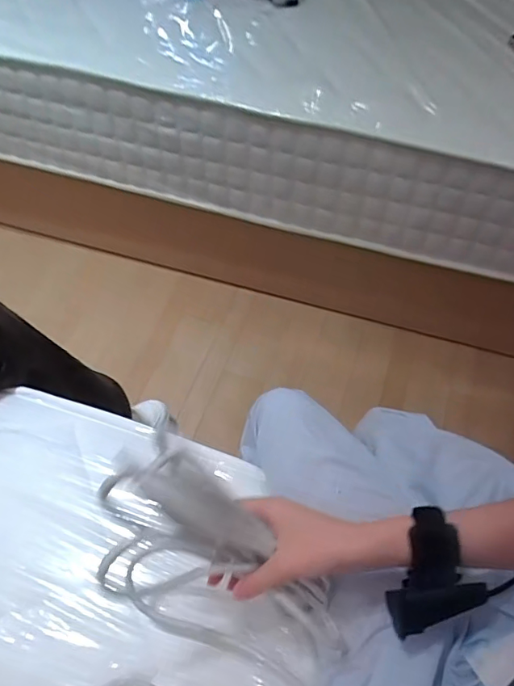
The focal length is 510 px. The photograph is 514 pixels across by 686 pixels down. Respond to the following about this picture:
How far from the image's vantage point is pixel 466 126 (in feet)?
3.186

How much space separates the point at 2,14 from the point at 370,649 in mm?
1325

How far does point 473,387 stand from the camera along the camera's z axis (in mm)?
1193

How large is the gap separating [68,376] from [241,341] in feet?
2.088

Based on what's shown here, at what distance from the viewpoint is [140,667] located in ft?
1.385

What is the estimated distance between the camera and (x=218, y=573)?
37.4cm

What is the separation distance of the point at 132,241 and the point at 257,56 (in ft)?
1.734

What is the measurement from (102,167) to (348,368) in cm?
71.3

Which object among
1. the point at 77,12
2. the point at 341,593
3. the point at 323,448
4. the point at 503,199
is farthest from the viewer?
the point at 77,12

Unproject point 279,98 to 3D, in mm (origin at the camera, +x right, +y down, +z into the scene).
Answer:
(48, -412, 1011)

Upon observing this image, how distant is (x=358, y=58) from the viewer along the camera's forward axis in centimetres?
102.2

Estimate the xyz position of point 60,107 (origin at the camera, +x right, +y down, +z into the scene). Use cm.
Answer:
(-38.2, -43.5, 113.7)

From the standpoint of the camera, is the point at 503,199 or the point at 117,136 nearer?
the point at 503,199

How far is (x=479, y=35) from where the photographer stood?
1052 millimetres

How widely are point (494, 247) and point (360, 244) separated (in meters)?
0.262

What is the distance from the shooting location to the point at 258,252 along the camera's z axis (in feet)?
4.097

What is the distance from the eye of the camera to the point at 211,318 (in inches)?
53.83

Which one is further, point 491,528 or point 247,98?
point 247,98

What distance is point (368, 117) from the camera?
975mm

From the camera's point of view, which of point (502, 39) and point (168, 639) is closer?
point (168, 639)

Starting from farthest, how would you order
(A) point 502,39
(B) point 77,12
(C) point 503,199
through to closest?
(B) point 77,12 > (A) point 502,39 > (C) point 503,199

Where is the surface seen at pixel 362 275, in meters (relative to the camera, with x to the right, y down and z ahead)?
(0.246, -0.128, 1.183)

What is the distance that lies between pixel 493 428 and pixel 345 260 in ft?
1.699
